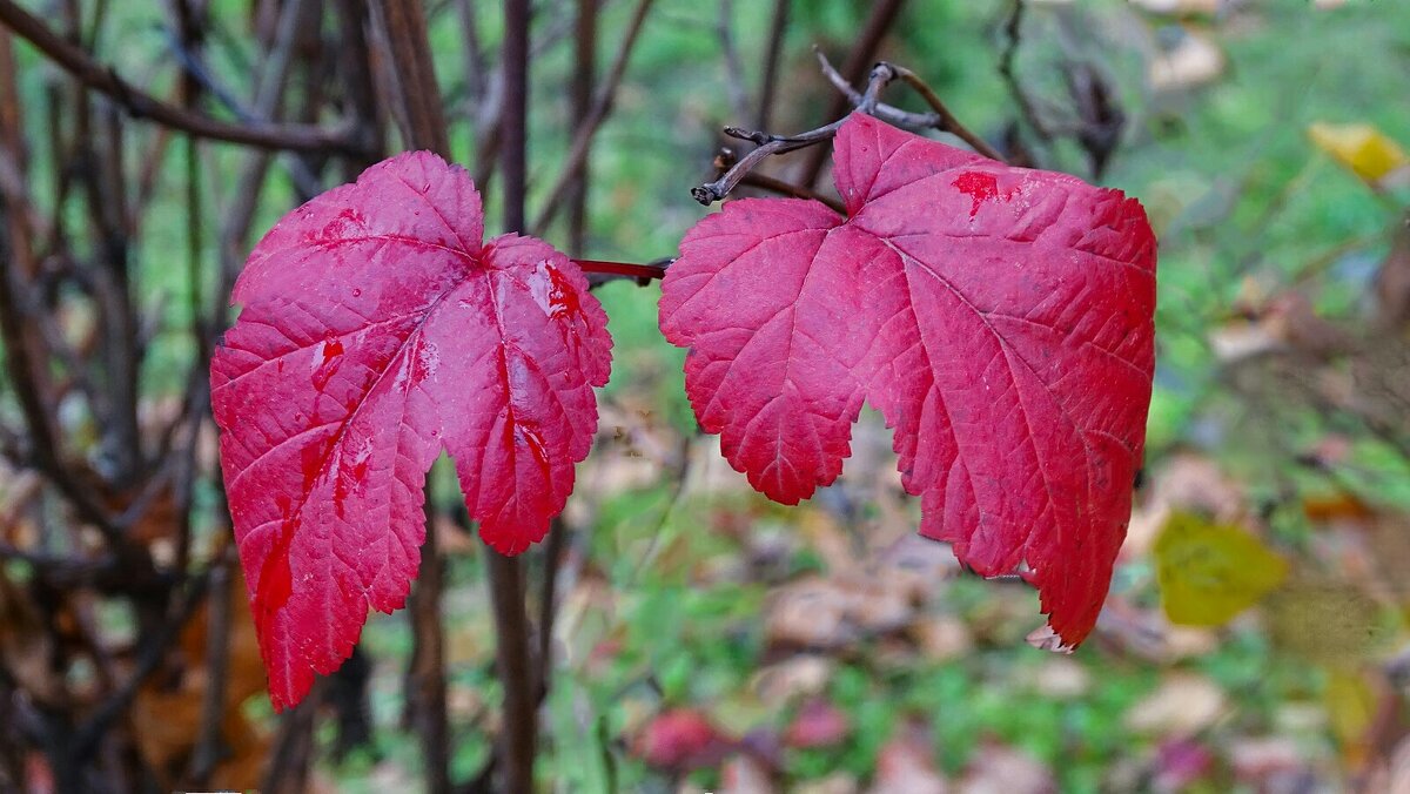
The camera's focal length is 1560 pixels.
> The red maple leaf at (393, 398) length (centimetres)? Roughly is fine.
about 9 centimetres
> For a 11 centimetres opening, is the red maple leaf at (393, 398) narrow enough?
yes
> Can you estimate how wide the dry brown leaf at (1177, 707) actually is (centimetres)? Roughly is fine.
about 3 centimetres
